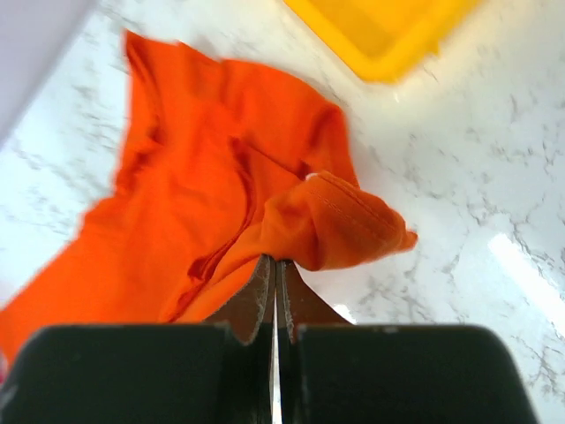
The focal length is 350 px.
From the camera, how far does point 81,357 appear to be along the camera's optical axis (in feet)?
0.105

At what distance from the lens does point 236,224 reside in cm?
31.4

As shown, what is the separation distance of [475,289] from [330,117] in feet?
0.541

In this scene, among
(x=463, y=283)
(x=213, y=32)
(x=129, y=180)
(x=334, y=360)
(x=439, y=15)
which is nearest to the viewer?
(x=334, y=360)

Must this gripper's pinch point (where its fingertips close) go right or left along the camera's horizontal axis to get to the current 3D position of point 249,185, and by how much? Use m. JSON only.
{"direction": "left", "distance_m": 0.026}

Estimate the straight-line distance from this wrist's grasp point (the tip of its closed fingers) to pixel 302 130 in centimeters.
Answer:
15.7

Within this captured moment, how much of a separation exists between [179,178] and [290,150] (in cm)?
13.2

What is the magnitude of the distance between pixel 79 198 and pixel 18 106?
0.204 m

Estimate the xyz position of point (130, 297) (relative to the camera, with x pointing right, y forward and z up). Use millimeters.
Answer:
(-175, 397, -98)

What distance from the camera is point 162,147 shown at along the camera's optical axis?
1.200ft

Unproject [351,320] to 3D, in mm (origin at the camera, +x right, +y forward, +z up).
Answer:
(57, 280, -87)

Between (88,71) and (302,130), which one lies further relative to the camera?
(88,71)

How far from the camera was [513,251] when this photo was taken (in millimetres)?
230

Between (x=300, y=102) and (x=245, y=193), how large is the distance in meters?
0.091

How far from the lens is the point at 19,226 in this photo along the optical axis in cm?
52.2

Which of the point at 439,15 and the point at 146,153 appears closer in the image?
the point at 439,15

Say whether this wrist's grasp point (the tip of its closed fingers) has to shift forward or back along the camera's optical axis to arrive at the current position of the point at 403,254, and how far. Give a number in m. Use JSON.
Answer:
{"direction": "forward", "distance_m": 0.114}

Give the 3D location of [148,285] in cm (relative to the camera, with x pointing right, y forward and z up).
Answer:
(-14.7, 38.3, -8.1)

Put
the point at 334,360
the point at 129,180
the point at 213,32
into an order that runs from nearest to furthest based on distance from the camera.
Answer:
the point at 334,360 < the point at 213,32 < the point at 129,180

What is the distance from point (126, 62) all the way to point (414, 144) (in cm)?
35.8

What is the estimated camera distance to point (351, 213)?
0.143 metres

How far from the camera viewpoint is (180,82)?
13.38 inches

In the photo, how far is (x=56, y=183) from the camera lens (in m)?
0.481

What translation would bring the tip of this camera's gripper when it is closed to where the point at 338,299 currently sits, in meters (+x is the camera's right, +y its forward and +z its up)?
(0.050, 0.137, -0.051)

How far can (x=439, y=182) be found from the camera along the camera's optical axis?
25.3cm

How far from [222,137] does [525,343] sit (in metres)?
0.284

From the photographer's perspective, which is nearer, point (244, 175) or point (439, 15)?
point (439, 15)
